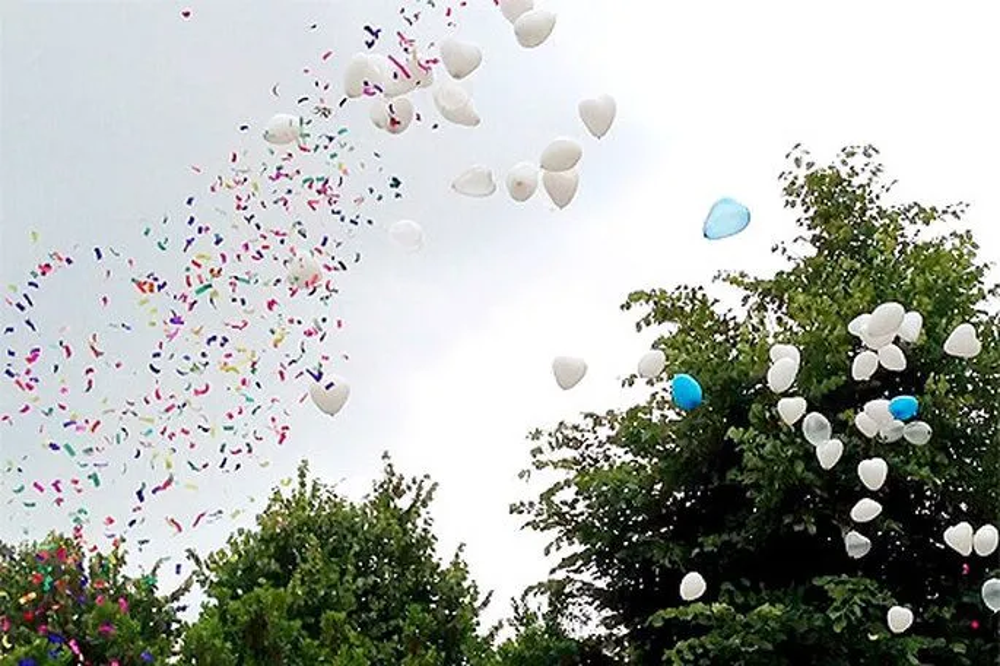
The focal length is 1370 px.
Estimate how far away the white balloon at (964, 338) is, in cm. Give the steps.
Edge pixels: (943, 345), (981, 344)
True span ≈ 17.1 cm
Span in pixels = sqrt((981 - 943)^2 + (345 - 344)^2) = 38 px
Depth = focal length * true span / span in pixels = 1370 * 17.1 / 38 = 616.5 cm
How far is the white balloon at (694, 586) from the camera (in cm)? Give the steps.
Edge pixels: (693, 571), (693, 601)
True span ≈ 14.3 cm
Span in pixels = 601 - 571 = 30 px
Depth = focal length * true span / span in pixels = 1370 * 14.3 / 30 = 653.0 cm
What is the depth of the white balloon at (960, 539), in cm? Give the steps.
Edge pixels: (962, 521), (962, 556)
True span ≈ 15.0 cm
Span in pixels = 556 - 521 = 35 px
Depth = focal length * true span / span in pixels = 1370 * 15.0 / 35 = 587.1 cm
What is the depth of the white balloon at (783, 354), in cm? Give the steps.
Edge pixels: (769, 352), (801, 355)
True span ≈ 14.2 cm
Span in pixels = sqrt((801 - 769)^2 + (355 - 352)^2) = 32 px
Depth = focal length * true span / span in pixels = 1370 * 14.2 / 32 = 607.9 cm
